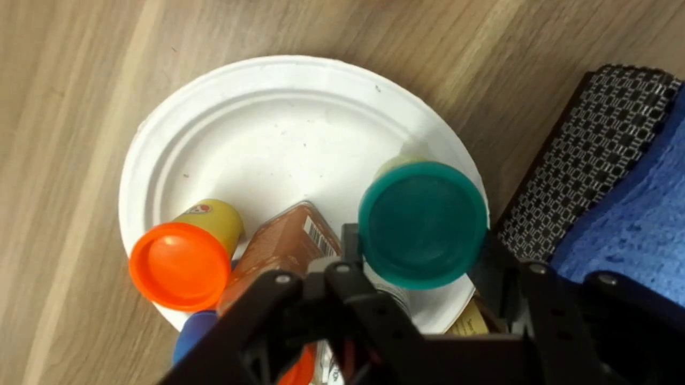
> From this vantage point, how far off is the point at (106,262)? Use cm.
It's roughly 27.0 centimetres from the lens.
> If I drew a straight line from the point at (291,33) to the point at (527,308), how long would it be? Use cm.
Roughly 17.6 centimetres in a straight line.
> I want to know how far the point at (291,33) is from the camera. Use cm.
Looks like 20.9 centimetres.
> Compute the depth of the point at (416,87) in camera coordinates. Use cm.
I'd estimate 21.6 centimetres.
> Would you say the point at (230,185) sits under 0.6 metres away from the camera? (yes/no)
yes
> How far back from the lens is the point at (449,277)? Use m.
Its depth is about 0.158 metres.
